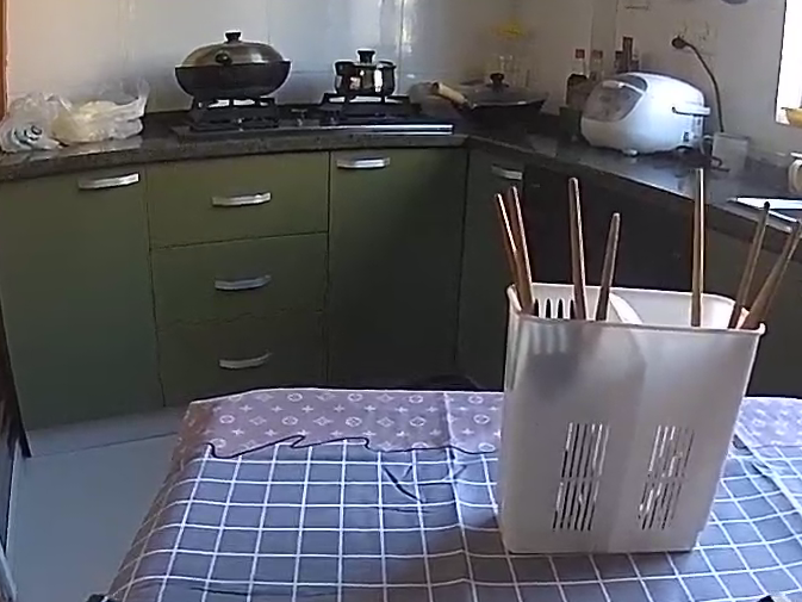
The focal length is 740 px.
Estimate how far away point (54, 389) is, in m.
1.758
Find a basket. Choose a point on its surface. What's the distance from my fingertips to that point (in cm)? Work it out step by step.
Where the fingertips would meet: at (434, 593), depth ~ 13.1 cm
Basket: at (623, 409), depth ~ 40.9 cm
Forward = object depth - fingertip depth = 40.9 - 13.1 = 27.8 cm
Right of the fingertips ~ 10.7 cm
Down from the fingertips ~ -3.1 cm
Distance = sqrt(forward**2 + right**2 + down**2) = sqrt(27.8**2 + 10.7**2 + (-3.1)**2) = 29.9 cm
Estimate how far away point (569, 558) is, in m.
0.457
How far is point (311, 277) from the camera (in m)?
1.952
